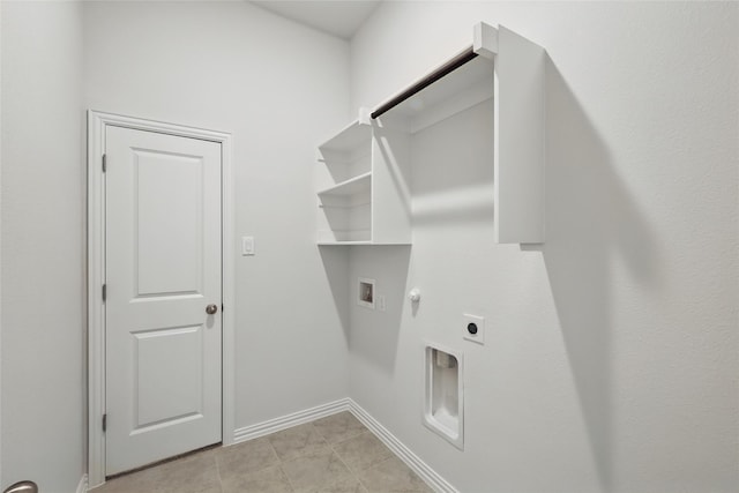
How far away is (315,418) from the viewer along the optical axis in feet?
8.06

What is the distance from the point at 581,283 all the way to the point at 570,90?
2.23 feet

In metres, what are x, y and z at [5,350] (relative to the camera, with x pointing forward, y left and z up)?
(0.90, 1.02, -0.29)

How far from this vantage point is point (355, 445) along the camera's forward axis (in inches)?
83.9

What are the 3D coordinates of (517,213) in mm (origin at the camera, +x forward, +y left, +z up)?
(1149, -528, 119)

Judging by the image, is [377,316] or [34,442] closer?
[34,442]

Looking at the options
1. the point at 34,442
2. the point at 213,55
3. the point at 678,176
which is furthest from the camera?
the point at 213,55

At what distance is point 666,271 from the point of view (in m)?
0.92

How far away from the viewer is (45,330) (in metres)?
1.21

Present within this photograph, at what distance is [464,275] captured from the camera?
1.56m

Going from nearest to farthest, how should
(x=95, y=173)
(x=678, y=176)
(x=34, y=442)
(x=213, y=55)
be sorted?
(x=678, y=176), (x=34, y=442), (x=95, y=173), (x=213, y=55)

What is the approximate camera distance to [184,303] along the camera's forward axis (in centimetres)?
202

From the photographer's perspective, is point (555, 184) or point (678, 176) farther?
point (555, 184)

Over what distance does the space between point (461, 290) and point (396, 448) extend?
3.87 feet

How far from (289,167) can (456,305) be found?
5.05 feet

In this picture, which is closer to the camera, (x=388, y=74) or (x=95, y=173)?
(x=95, y=173)

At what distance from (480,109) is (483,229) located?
0.55 m

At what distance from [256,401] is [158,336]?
787mm

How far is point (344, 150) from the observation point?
2537mm

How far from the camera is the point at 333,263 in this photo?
2557 millimetres

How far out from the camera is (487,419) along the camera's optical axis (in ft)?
4.81

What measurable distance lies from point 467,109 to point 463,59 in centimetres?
35

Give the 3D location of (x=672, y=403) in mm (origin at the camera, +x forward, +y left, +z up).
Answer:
(912, -855, -443)
